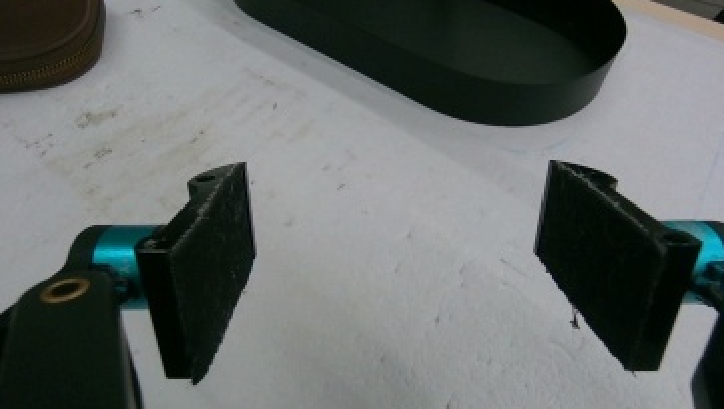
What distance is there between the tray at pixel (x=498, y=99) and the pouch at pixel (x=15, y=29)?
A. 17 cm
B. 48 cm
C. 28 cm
C
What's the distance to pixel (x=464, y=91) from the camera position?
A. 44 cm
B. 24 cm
B
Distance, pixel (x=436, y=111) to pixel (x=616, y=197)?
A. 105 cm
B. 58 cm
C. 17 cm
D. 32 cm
C
